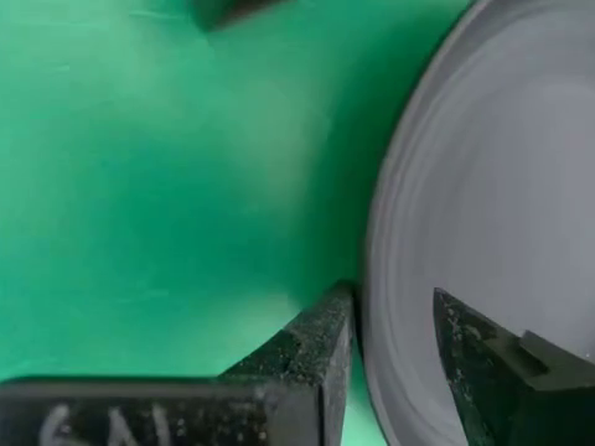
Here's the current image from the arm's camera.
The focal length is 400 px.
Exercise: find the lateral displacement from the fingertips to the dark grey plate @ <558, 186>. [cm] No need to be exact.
Right 7 cm.
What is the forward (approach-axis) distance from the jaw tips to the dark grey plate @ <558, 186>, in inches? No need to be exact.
2 in.
